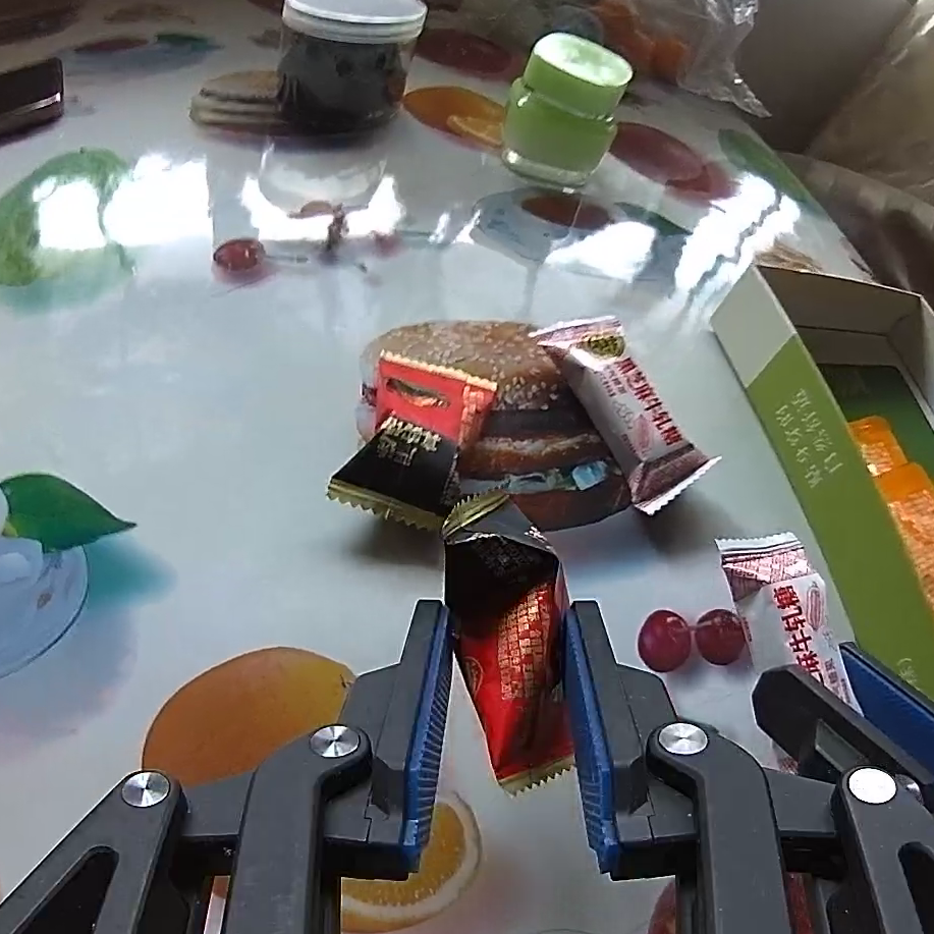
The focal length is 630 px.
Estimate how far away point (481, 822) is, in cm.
13.3
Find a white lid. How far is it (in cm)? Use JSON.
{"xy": [355, 6], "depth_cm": 23.0}
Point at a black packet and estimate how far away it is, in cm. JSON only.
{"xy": [399, 471], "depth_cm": 15.9}
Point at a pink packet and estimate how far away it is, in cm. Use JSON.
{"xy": [632, 414], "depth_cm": 19.2}
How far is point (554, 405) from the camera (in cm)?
20.7
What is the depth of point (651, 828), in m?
0.066
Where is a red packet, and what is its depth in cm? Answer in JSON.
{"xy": [426, 396], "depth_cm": 18.1}
